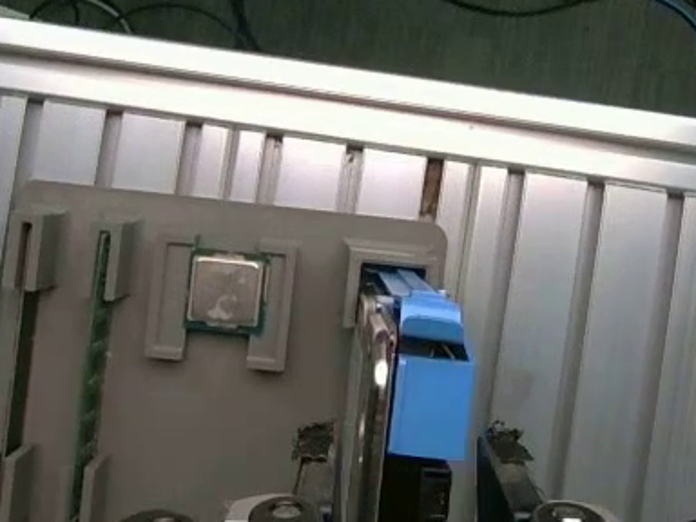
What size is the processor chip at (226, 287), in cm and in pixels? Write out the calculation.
True span ≈ 3.4 cm
Edges: (222, 328), (230, 255)
Apparent span = √((230 − 222)² + (328 − 255)²) = 73 px
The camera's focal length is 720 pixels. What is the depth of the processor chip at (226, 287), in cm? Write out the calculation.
Depth = focal length × true span ÷ apparent span = 720 × 3.4 ÷ 73 = 33.5 cm
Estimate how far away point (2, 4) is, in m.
1.18
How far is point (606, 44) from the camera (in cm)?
116.5
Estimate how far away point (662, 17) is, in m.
1.17
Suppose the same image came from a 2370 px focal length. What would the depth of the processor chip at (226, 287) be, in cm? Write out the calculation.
Depth = focal length × true span ÷ apparent span = 2370 × 3.4 ÷ 73 = 110.4 cm
